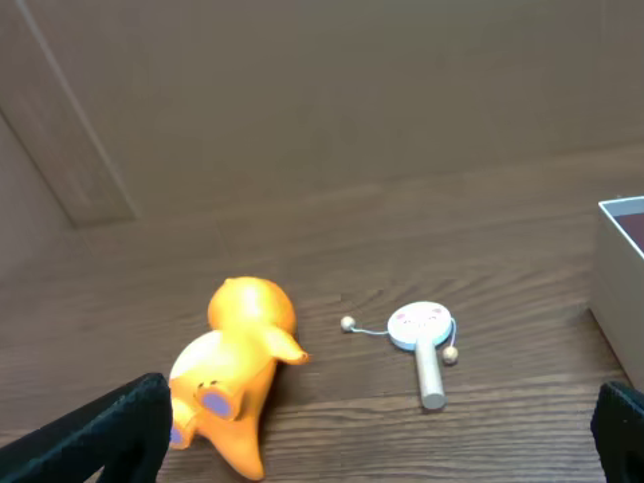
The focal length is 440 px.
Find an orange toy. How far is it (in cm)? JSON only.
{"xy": [220, 377], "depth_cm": 24.2}
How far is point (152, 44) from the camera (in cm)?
52.2
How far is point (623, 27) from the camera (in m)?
0.504
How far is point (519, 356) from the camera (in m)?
0.305
